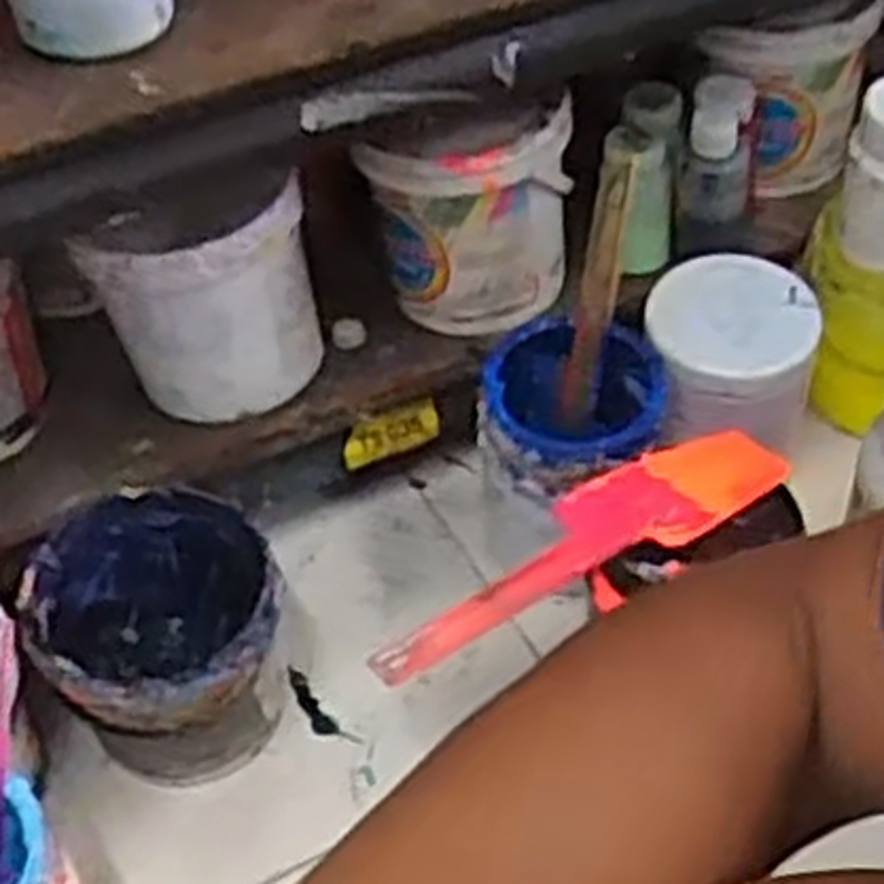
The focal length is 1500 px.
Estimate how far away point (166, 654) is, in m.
0.75
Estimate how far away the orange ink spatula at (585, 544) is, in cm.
73.4
